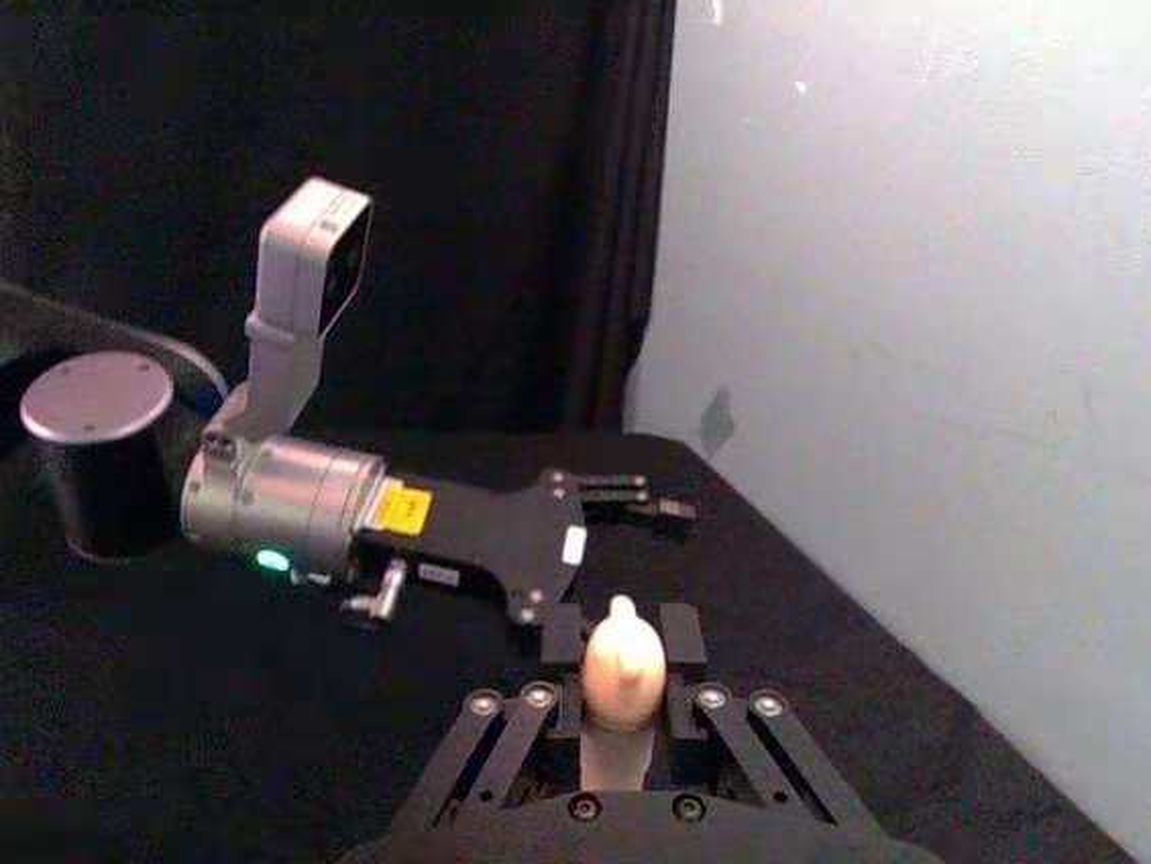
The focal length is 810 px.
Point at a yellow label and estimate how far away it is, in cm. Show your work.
Location: (404, 508)
Opposite edges: (380, 502), (426, 518)
Size in pixels = sqrt((426 - 380)^2 + (518 - 502)^2) = 49 px
Actual size: about 2.2 cm
Depth = focal length * actual size / size in pixels = 810 * 2.2 / 49 = 36.4 cm
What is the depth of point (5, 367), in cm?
36.1
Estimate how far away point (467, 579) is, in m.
0.346
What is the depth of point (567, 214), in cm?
97.4
